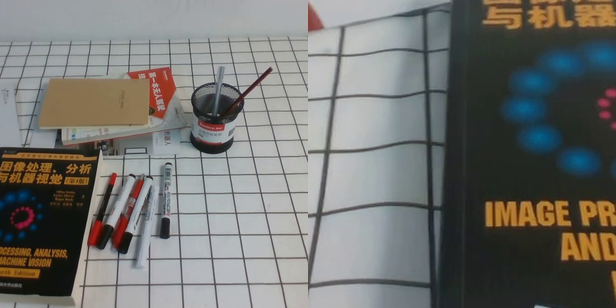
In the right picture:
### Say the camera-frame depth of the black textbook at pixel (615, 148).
About 27.5 centimeters

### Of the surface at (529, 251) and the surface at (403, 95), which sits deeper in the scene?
The surface at (403, 95)

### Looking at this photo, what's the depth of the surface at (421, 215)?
About 29.0 centimeters

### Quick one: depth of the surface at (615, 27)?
About 33.6 centimeters

